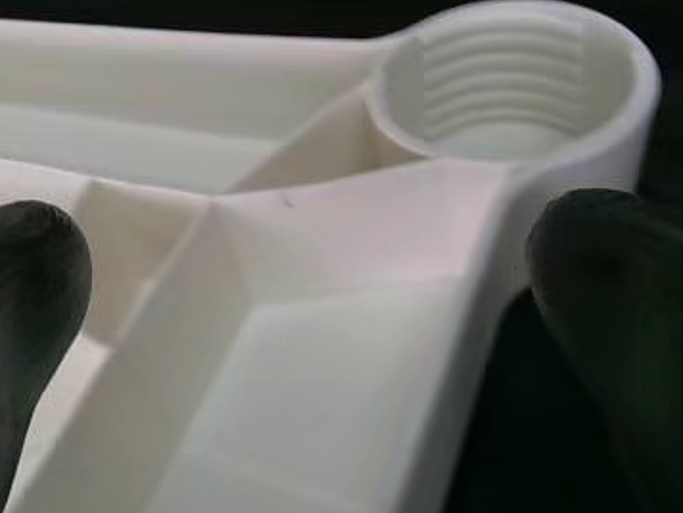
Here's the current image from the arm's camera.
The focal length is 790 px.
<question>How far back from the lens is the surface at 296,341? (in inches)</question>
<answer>6.4</answer>
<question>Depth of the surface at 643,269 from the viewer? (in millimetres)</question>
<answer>80</answer>
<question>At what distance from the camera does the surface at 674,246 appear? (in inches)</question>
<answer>3.1</answer>
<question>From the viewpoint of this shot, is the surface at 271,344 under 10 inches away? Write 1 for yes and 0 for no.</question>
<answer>1</answer>
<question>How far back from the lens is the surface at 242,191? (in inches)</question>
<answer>6.7</answer>
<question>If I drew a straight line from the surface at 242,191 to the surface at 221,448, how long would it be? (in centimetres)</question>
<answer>5.4</answer>
